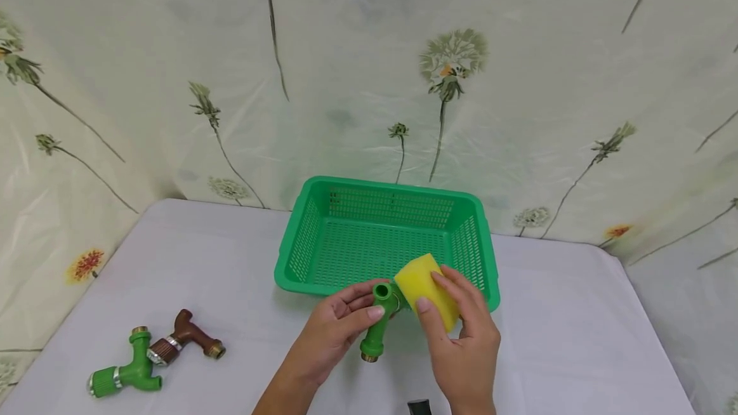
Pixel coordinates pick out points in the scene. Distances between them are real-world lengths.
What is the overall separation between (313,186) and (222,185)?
0.602ft

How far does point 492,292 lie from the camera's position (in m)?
0.482

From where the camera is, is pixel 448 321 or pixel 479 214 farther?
pixel 479 214

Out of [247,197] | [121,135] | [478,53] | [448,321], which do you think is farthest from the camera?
[247,197]

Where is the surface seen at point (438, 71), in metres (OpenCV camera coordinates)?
(0.094, -0.203, 0.431)

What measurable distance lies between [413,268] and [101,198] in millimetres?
532

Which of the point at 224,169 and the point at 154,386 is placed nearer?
the point at 154,386

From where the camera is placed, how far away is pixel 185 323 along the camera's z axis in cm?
48.9

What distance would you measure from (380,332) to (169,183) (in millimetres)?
546

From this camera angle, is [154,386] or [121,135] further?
[121,135]

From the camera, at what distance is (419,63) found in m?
0.426

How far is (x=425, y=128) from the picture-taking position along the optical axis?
0.509m

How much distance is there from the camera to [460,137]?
511 mm

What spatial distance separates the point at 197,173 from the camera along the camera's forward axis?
0.598 metres

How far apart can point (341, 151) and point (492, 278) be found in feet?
1.140

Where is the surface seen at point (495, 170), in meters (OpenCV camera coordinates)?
(0.219, -0.071, 0.550)

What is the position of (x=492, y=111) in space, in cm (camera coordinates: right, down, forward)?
(18.0, -15.4, 46.6)

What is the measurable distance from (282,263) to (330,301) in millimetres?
136

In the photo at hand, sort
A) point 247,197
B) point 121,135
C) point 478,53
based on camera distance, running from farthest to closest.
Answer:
1. point 247,197
2. point 121,135
3. point 478,53

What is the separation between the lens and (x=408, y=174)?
601 mm

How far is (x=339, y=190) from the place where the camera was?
63.0 centimetres

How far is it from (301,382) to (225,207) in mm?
473

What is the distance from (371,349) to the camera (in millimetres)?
351
